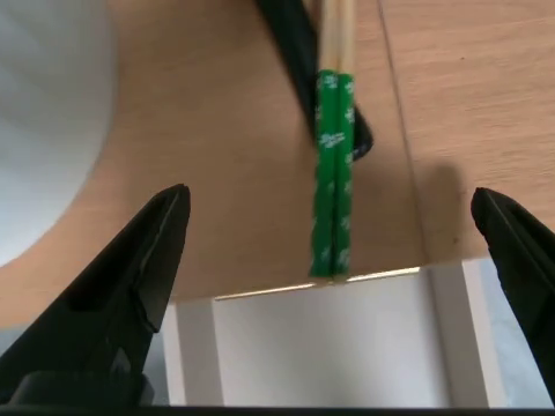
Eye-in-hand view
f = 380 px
What's the distance to the black utensil at pixel 298,64 from the camera position? I need it in centimeters. Round it. Format: JSON Answer: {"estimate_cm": 16}
How far away from the viewer does the holder at pixel 7,116 sit? I need it in centimeters. Round it. Format: JSON Answer: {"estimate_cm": 14}
What's the camera depth reading for the surface at 235,139? I need it in centimeters. Round it. Format: JSON Answer: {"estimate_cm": 16}
Depth to the surface at 345,172, please. I need it in centimeters. Round it. Format: JSON Answer: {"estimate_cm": 15}
Compute the depth of the surface at 419,359 in camera coordinates. I need it in centimeters. Round it. Format: JSON Answer: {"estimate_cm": 52}
